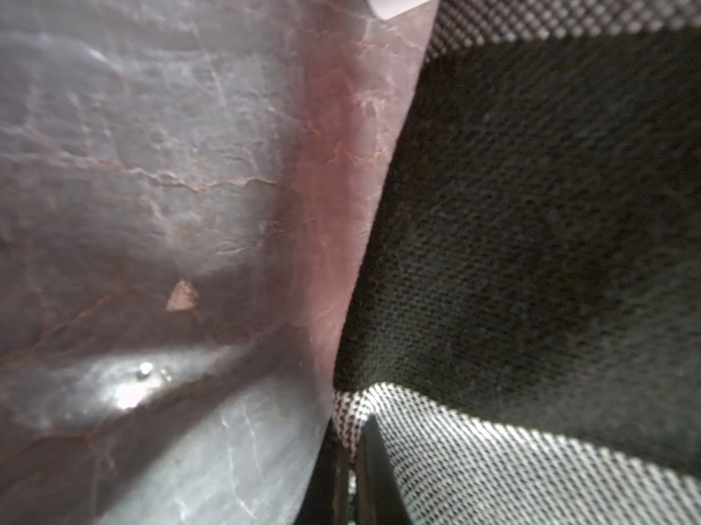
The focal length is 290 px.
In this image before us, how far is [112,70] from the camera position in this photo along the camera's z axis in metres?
0.07

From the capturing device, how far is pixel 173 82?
75 mm

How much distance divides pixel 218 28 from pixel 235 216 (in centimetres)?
4.9

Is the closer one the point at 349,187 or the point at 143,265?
the point at 143,265

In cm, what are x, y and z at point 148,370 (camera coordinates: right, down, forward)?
(-5.4, 2.7, 7.9)

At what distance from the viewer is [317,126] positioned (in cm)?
11.7

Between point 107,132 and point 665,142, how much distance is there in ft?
0.35

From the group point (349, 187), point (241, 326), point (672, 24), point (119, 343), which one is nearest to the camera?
point (672, 24)

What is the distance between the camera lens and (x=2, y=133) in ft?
0.18

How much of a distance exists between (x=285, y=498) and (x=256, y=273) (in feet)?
0.32

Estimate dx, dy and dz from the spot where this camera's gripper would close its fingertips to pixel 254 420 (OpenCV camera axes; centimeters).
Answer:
(-3.6, 0.5, 1.4)

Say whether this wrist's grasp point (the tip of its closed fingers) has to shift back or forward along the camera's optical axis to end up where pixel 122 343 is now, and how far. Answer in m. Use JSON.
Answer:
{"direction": "back", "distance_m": 0.022}

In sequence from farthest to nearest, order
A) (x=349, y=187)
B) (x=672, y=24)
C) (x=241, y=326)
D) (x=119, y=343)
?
(x=349, y=187), (x=241, y=326), (x=119, y=343), (x=672, y=24)

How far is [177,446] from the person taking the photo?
88mm

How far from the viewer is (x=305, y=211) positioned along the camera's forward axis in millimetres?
118

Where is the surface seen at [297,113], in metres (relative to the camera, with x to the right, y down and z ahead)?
(-0.019, -0.051, 0.108)

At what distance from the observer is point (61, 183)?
0.201 feet

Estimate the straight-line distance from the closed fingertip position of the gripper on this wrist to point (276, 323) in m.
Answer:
0.04

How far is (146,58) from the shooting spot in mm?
70

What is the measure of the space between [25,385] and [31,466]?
1.7 cm

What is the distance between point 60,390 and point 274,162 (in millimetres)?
79

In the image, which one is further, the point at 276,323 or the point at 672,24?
the point at 276,323

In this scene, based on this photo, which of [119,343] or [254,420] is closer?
[119,343]

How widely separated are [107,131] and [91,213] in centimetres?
1.7

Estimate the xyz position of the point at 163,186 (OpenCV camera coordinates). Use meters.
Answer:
(-0.048, -0.018, 0.076)

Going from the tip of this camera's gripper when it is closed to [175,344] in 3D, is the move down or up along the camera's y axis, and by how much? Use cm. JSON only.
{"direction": "up", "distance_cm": 2.8}

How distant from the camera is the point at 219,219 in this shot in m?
0.09
